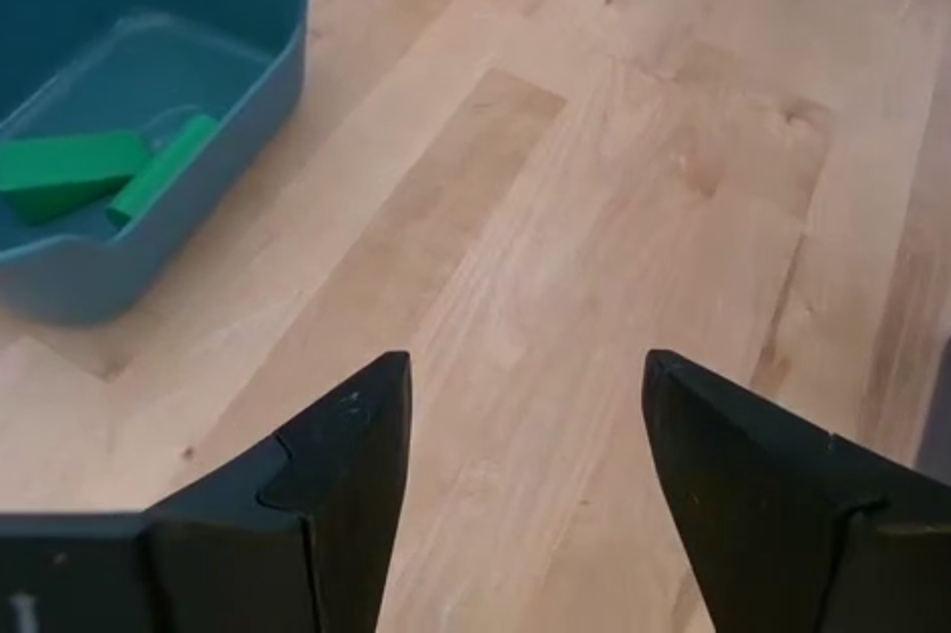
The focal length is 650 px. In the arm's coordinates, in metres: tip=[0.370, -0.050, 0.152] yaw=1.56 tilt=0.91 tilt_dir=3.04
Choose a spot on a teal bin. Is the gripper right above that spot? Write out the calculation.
Teal bin: at (59, 23)
Spot straight below the gripper: (442, 551)
Gap right in the image ~ -0.200 m
Gap up in the image ~ 0.238 m
Image right, in the arm's axes = (cos(yaw), sin(yaw)) = (cos(1.56), sin(1.56)) = (0.011, 1.000)
Image up, in the arm's axes = (-sin(yaw), cos(yaw)) = (-1.000, 0.011)
Move = gap right * image right + gap up * image up = -0.200 * (0.011, 1.000) + 0.238 * (-1.000, 0.011) = (-0.240, -0.197) m
Target = tip + move = (0.370, -0.050) + (-0.240, -0.197) = (0.130, -0.247) m
Distance to move = sqrt((-0.240)**2 + (-0.197)**2) = 0.310 m
Lined up (within 0.02 m)? 0.310 >= 0.02, so no
